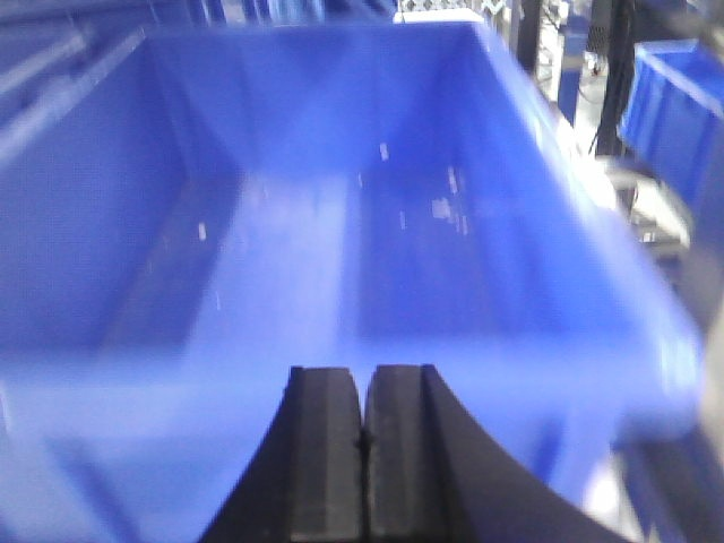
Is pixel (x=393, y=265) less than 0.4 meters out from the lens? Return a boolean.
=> False
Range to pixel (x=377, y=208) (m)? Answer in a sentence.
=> Pixel (x=377, y=208) lies at roughly 0.588 meters from the camera.
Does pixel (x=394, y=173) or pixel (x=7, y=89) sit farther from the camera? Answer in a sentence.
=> Of pixel (x=394, y=173) and pixel (x=7, y=89), the one sitting further away is pixel (x=394, y=173).
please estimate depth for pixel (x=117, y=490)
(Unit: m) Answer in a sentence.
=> The photo places pixel (x=117, y=490) at a depth of 0.243 meters.
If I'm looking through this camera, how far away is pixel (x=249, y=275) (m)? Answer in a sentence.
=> Pixel (x=249, y=275) has a depth from the camera of 0.505 meters.
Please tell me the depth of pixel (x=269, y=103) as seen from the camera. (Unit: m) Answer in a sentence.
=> The distance between the lens and pixel (x=269, y=103) is 0.605 meters.
